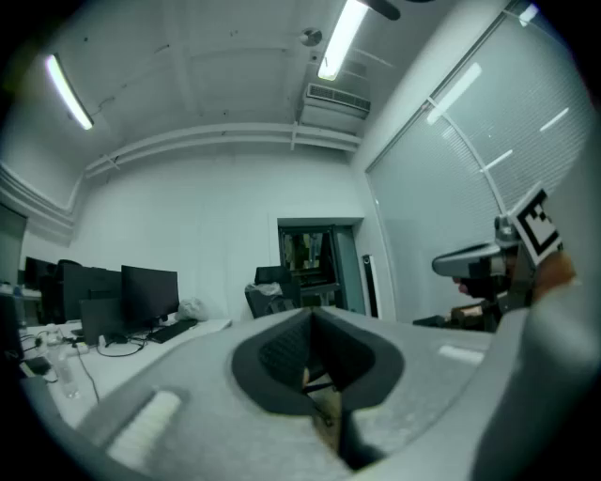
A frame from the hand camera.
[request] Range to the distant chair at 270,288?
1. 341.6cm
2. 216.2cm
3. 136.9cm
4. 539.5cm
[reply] 3
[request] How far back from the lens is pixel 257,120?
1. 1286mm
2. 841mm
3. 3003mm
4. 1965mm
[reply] 4
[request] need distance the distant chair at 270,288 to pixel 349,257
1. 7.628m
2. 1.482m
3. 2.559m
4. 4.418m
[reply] 2
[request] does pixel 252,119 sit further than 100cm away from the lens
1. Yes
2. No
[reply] 1
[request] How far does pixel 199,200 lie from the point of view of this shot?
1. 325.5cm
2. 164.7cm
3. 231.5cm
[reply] 2
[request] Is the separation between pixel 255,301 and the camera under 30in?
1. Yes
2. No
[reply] 2
